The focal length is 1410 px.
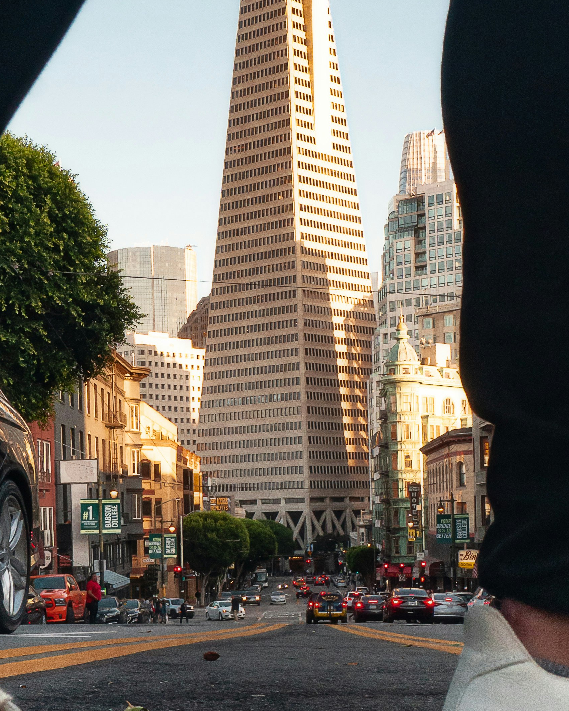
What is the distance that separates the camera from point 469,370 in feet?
4.49

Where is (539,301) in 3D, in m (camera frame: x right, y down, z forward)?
(0.23, -0.05, 1.27)

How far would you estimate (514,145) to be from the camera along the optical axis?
4.22 ft

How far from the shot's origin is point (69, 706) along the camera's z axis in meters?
2.73

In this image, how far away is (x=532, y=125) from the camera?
1.28 m

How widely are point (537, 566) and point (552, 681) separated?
10cm

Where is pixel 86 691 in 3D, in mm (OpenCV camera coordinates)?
(-463, 785, 3285)

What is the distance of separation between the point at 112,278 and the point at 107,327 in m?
1.36

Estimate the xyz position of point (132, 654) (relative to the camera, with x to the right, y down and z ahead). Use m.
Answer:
(-0.66, 1.30, 6.13)

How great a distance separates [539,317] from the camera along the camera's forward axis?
4.16 ft

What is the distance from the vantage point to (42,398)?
2510 cm

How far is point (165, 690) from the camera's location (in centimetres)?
333

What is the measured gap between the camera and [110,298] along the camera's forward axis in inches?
1007

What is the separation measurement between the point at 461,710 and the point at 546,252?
1.39 ft

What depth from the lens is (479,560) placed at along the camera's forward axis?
1374 millimetres

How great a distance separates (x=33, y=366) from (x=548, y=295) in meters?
23.2
